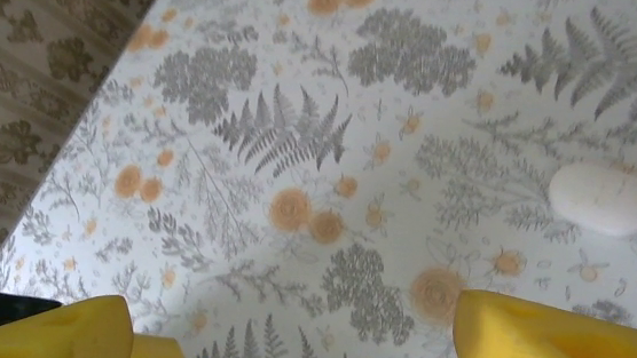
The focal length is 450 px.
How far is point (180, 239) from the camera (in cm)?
45.3
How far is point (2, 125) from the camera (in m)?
0.608
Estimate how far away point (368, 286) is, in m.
0.354
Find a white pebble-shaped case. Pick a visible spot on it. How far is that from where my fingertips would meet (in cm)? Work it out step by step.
Where the fingertips would meet: at (293, 315), depth ≈ 9.3 cm
White pebble-shaped case: at (603, 197), depth ≈ 28.4 cm
Ahead = object depth − fingertip depth = 28.4 − 9.3 = 19.1 cm
Right of the fingertips ≈ 20.2 cm
Down from the fingertips ≈ -0.2 cm
Distance = √(ahead² + right² + down²) = √(19.1² + 20.2² + (-0.2)²) = 27.8 cm
